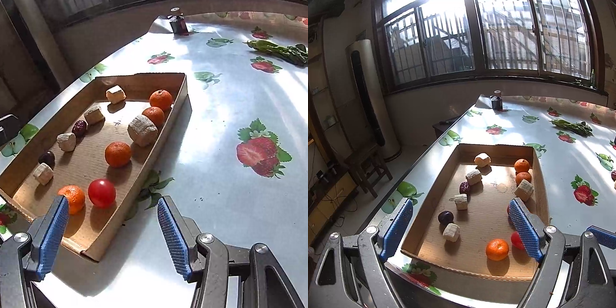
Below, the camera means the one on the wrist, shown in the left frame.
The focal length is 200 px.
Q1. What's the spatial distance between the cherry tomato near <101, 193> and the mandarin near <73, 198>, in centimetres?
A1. 3.3 cm

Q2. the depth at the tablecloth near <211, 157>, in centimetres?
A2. 22.8 cm

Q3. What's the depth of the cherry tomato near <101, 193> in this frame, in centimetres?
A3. 19.2 cm

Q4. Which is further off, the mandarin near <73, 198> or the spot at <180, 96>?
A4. the spot at <180, 96>

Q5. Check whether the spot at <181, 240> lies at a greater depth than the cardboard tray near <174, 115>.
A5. no

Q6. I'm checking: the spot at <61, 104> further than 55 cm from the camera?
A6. no

